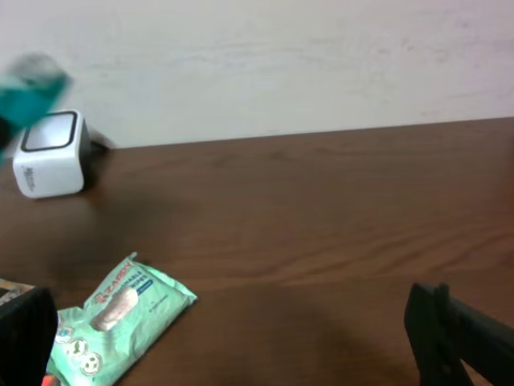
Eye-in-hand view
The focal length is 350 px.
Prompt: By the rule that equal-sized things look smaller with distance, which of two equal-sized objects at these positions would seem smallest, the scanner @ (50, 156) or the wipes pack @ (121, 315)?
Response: The scanner

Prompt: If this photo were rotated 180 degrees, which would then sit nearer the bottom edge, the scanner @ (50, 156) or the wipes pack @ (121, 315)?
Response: The scanner

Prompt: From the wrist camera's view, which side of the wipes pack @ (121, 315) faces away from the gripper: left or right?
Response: Left

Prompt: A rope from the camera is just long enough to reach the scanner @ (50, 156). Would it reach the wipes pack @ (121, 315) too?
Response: Yes

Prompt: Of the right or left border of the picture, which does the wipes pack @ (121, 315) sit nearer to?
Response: Left

